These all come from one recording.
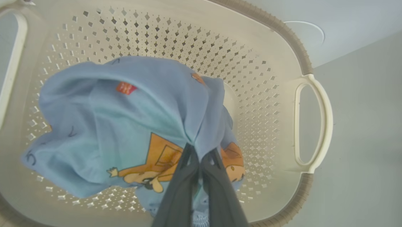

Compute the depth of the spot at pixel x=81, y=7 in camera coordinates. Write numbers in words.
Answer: sixteen centimetres
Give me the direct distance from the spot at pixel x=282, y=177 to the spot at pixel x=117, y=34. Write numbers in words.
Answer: twenty-four centimetres
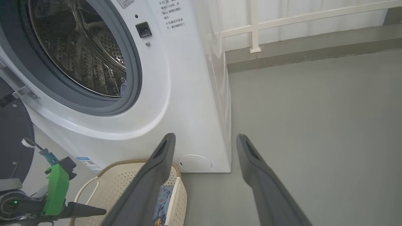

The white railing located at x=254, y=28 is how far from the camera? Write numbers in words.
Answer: eighty-two centimetres
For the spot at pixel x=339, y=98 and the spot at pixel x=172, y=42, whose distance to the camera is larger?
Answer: the spot at pixel x=339, y=98
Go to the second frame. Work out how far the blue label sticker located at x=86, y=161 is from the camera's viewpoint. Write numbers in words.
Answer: fifty-five centimetres
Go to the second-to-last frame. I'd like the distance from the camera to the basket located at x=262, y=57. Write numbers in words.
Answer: twenty-one centimetres
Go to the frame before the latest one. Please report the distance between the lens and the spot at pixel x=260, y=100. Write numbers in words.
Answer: twenty-two centimetres
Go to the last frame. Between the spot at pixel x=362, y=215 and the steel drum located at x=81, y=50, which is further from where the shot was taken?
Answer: the steel drum located at x=81, y=50
